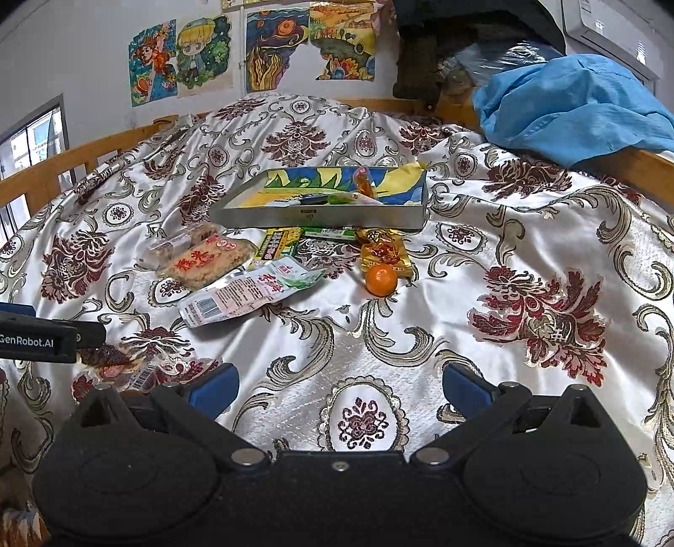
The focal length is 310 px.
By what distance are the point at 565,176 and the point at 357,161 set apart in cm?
49.1

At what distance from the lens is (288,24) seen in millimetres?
920

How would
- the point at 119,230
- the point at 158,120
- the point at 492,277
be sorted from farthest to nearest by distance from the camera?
the point at 158,120 → the point at 119,230 → the point at 492,277

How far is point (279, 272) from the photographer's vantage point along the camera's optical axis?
0.373 metres

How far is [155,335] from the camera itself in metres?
0.269

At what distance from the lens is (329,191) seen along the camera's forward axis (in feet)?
2.022

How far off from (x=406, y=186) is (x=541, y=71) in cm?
38.1

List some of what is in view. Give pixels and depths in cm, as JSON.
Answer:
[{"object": "rice-cake pack", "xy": [209, 261], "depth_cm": 37.5}, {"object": "small orange", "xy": [381, 280], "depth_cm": 32.6}, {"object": "shallow grey tray", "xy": [315, 217], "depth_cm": 45.9}, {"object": "gold pack", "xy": [385, 252], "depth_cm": 38.5}, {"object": "white pouch", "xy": [248, 293], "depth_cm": 33.2}, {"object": "blue cloth", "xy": [572, 105], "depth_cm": 35.6}]

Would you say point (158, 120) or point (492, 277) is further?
point (158, 120)

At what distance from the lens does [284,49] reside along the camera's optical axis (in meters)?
0.987

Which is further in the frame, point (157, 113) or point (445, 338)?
point (157, 113)

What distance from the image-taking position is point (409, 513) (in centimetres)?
4.1

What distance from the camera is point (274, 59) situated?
1.009 m

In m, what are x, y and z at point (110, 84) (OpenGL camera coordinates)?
(-1.092, 0.975, -0.935)

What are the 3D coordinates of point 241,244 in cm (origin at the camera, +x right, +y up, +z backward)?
(-13.4, 6.2, -40.5)

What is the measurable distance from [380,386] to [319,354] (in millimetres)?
56

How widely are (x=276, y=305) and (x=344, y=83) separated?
1.158 meters

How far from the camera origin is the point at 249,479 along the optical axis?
0.049 m
